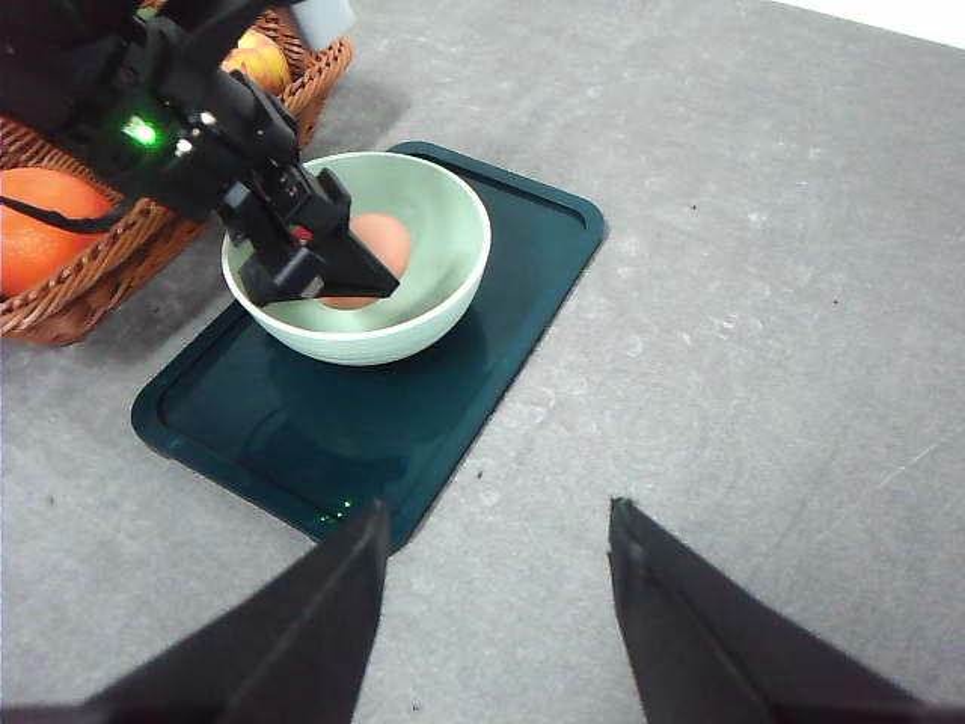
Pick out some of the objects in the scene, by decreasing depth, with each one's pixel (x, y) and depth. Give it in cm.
1. red yellow apple: [255, 55], 42.0 cm
2. light green bowl: [448, 225], 37.5 cm
3. brown wicker basket: [64, 308], 34.6 cm
4. dark green tray: [309, 442], 34.5 cm
5. orange fruit: [32, 251], 34.4 cm

